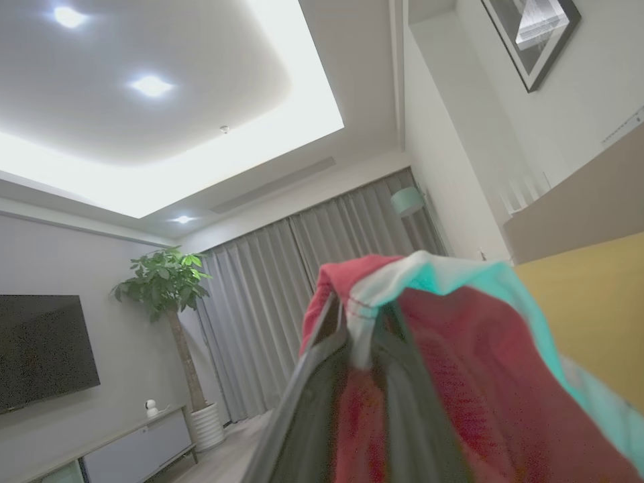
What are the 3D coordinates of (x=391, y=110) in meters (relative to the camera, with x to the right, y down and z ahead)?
(0.661, -1.239, 3.180)

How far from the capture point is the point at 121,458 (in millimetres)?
2129

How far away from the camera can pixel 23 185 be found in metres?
2.525

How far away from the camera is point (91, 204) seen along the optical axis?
302.6 cm

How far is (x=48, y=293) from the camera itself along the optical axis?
2543mm

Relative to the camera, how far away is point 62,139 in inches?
100.90

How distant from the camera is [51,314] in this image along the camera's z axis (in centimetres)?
243.5

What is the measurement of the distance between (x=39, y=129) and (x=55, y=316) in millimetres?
1280

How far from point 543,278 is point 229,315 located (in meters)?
3.773

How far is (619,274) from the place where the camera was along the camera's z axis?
16.49 inches

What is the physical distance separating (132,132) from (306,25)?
1538 millimetres

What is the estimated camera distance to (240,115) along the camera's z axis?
2854 millimetres

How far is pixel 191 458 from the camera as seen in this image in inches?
112.04

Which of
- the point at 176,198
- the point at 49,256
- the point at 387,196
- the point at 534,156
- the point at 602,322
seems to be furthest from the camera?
the point at 387,196

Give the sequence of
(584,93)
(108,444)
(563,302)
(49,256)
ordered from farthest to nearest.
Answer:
(49,256), (108,444), (584,93), (563,302)

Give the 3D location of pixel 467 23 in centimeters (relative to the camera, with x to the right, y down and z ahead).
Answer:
(79.9, -120.0, 180.6)

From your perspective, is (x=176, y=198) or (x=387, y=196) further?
(x=387, y=196)

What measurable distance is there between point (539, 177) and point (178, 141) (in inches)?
106.95

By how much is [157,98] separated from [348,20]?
139.0cm

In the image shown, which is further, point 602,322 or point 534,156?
point 534,156

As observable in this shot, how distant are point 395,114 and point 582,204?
2617 millimetres

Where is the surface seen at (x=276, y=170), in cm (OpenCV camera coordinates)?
(-46.9, -73.2, 360.0)

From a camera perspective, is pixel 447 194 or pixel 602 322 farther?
pixel 447 194
